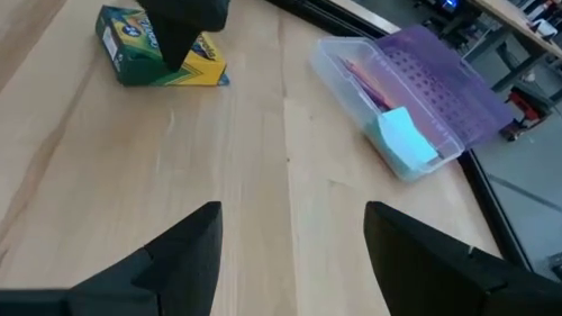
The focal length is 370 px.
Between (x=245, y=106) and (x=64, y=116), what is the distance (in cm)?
16.8

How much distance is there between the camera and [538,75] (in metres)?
3.567

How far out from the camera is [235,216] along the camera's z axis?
284 millimetres

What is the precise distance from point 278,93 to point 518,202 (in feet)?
9.049

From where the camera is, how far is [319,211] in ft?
1.101

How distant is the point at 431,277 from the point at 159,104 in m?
0.279

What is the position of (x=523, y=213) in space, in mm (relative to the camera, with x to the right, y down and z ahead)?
(1624, 370, 2545)

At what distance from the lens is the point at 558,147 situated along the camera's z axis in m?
3.831

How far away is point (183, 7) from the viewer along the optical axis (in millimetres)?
213

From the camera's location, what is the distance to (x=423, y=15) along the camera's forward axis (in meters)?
3.991

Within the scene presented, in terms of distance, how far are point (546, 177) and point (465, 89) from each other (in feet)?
10.616

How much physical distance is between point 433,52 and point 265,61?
32.9cm

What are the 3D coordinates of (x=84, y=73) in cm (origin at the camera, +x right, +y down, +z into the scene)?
(-16.0, -6.9, 28.5)

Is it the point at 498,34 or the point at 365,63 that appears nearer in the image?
the point at 365,63

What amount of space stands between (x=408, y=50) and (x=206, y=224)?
0.610 m

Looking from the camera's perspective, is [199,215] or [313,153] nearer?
[199,215]

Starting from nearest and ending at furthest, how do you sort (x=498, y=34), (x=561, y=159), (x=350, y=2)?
(x=350, y=2) → (x=498, y=34) → (x=561, y=159)

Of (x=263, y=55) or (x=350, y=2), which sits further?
(x=350, y=2)

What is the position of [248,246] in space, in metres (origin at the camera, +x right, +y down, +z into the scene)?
(-0.024, 0.066, 0.273)

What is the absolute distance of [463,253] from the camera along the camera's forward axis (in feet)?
0.243

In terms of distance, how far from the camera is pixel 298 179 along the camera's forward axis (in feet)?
1.133

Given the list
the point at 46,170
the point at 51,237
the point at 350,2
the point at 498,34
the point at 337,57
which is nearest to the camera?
the point at 51,237

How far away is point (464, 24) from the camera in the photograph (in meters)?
3.744
